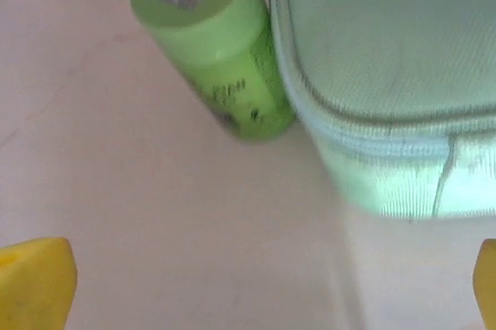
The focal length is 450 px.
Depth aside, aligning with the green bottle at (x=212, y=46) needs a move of 24 mm to the left and 15 mm up.
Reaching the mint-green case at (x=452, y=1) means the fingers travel 62 mm to the right, 34 mm up and 86 mm forward.
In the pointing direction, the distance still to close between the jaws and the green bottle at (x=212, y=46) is 92 mm.
